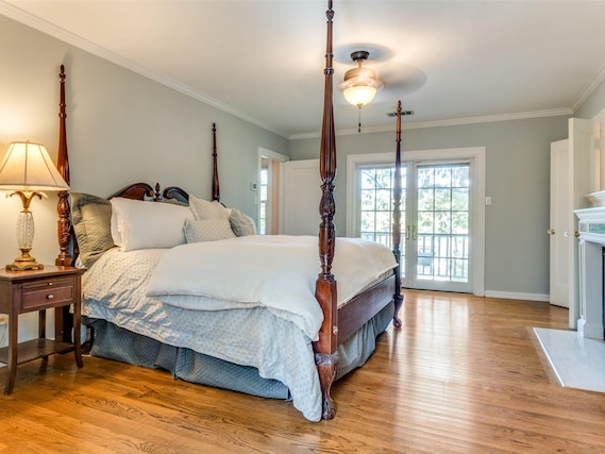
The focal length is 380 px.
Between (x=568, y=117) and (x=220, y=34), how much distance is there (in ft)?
14.5

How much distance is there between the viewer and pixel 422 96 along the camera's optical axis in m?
4.33

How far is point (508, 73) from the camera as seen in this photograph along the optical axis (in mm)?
3655

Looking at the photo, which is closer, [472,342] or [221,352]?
[221,352]

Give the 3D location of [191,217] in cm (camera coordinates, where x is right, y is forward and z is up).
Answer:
(-99, 337, 9)

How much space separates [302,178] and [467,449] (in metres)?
4.81

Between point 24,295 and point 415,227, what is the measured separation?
189 inches

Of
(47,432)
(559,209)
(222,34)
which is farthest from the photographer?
(559,209)

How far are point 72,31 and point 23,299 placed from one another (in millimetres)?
2014

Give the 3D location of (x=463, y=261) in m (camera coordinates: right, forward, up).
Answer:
(2.32, 5.47, -0.49)

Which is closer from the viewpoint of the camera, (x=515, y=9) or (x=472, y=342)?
(x=515, y=9)

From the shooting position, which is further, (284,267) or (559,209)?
(559,209)

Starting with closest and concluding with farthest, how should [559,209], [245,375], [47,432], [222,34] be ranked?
[47,432] < [245,375] < [222,34] < [559,209]

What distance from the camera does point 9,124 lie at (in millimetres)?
2562

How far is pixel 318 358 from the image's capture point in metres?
1.99

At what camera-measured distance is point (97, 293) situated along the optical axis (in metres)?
2.68

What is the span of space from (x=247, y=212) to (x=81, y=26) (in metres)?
2.90

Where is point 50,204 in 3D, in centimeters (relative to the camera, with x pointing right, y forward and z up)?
(-189, 282, 17)

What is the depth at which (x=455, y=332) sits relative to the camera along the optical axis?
3522 mm

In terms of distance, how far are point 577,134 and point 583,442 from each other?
121 inches

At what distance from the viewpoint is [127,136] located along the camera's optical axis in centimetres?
342

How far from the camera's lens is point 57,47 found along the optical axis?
285 centimetres

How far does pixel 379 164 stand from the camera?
5.92 m
